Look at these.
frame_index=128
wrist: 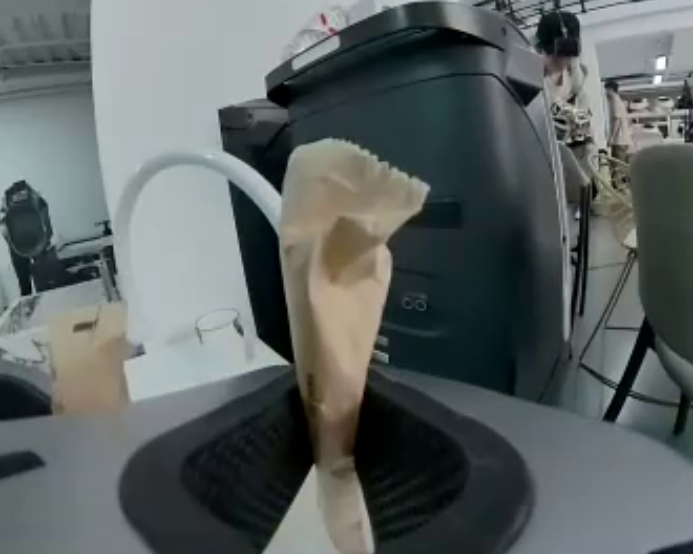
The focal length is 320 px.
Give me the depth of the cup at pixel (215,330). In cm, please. I'd estimate 50.1 cm.
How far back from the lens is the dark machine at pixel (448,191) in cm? I'd say 46.6 cm.
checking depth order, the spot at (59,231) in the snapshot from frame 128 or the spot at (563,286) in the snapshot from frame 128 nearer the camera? The spot at (563,286) in the snapshot from frame 128 is closer to the camera.
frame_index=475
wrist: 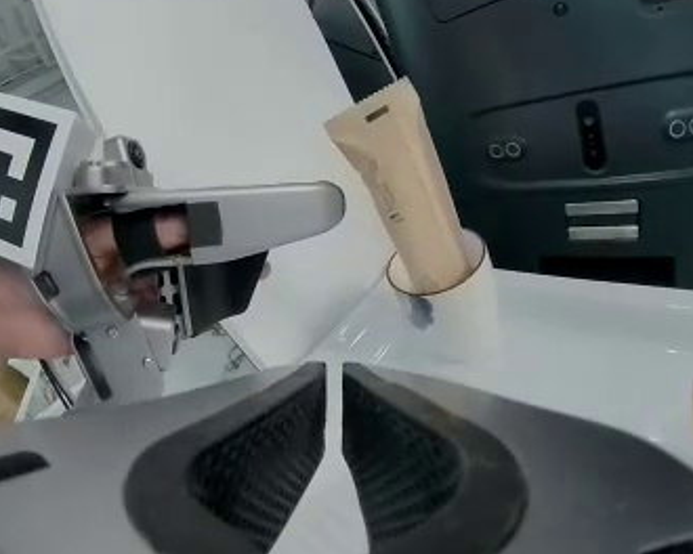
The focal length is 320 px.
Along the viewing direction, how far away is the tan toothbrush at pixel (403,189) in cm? 16.0 cm, roughly.
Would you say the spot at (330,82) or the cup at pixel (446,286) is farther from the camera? The spot at (330,82) sits farther back.
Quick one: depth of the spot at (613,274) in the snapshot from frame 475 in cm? 40.7 cm.
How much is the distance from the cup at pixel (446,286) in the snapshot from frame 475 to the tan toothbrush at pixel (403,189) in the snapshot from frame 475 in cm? I'd say 8.6 cm.
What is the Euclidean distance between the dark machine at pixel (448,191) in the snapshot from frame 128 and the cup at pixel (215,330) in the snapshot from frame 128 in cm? approx 43.1 cm
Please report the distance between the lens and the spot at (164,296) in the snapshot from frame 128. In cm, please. Looks like 58.2 cm.
